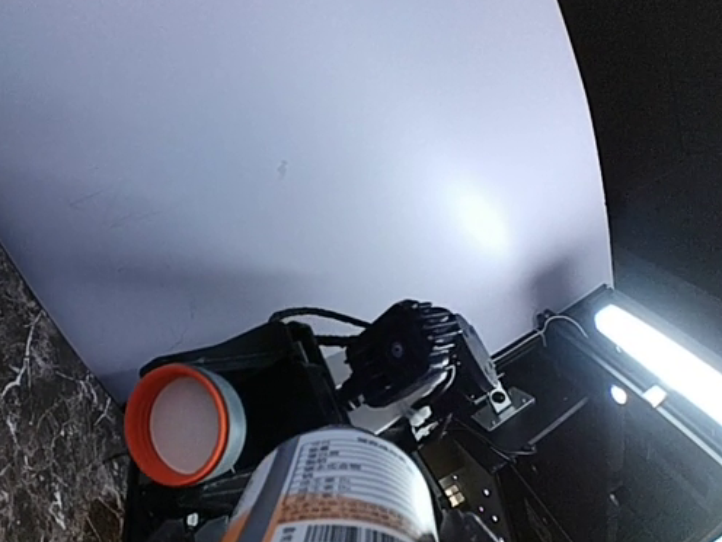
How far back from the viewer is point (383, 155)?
73.8cm

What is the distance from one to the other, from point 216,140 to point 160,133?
0.258 feet

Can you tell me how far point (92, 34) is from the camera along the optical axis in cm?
55.4

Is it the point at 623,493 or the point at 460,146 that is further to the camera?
the point at 623,493

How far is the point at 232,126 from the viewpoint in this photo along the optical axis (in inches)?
25.90

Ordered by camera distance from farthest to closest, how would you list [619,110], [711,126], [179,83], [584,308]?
[619,110] > [711,126] > [584,308] > [179,83]

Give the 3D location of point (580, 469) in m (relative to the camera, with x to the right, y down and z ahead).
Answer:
(2.238, 1.959, 4.438)

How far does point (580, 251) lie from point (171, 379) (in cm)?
89.1

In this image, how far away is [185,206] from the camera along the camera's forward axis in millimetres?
675

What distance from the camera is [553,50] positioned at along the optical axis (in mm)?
757

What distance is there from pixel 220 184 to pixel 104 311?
0.264 meters

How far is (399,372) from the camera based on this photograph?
0.732 ft

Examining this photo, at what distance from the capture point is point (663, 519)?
3434 millimetres

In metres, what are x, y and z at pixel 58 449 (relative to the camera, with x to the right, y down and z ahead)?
(-0.336, 0.203, 0.465)

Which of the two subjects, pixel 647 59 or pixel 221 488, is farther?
pixel 647 59

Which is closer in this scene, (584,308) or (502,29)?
(502,29)

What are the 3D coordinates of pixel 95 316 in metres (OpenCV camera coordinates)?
(-0.402, 0.070, 0.682)

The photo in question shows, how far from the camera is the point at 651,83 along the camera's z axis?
8.138ft

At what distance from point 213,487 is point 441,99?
677 mm

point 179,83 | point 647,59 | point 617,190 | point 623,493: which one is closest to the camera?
point 179,83

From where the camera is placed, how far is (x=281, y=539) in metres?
0.077

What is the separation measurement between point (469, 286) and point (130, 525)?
655 millimetres

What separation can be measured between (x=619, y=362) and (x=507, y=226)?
0.302 m
